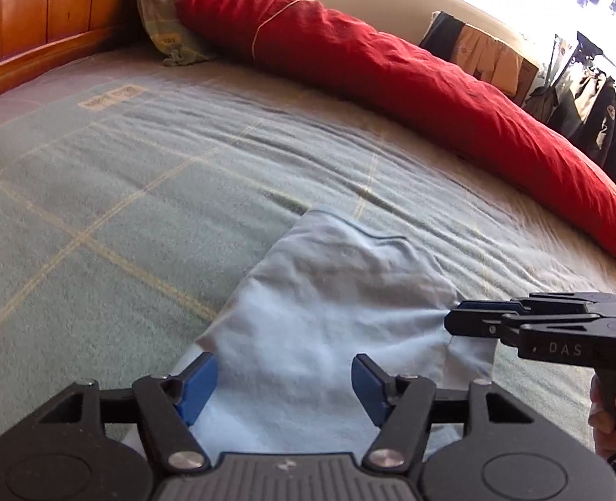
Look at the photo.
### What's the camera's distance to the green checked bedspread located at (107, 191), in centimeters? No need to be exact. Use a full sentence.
Seen from the camera, the green checked bedspread located at (107, 191) lies at a depth of 25 centimeters.

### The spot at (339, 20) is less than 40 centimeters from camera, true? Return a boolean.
False

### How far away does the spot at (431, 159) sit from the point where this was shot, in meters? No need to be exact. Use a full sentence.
Along the camera's viewing axis, the spot at (431, 159) is 0.56 meters out.

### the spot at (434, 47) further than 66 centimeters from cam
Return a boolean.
True

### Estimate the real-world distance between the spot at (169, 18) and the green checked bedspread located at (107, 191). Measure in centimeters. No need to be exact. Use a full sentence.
A straight line from the spot at (169, 18) to the green checked bedspread located at (107, 191) would be 61 centimeters long.

